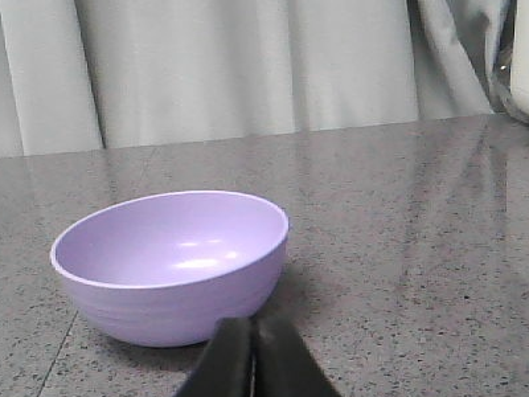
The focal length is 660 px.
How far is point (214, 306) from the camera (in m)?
0.323
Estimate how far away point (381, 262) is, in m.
0.443
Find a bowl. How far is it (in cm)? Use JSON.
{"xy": [164, 265], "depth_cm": 42.2}
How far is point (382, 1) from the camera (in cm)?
73.9
